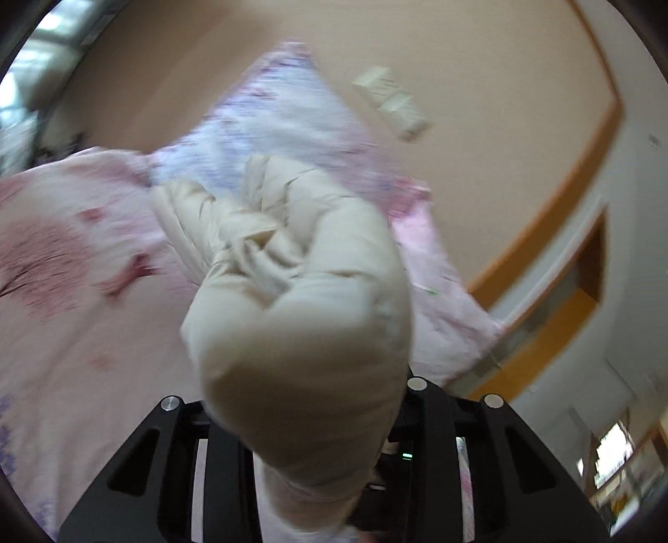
What's the 3D distance point [155, 305] to point [413, 153], in centimeters? Digits only.
60.2

Please compare point [156, 142] and point [155, 305] and say which is nearer to the camera.
point [155, 305]

What's the camera's distance to point [460, 219], in centimeters? Digits only.
64.7

At what distance from the camera does point [413, 153] appear, in centimeters? Digits only.
55.4

distance from camera to point [131, 370], in centimeters? Digits only.
15.1

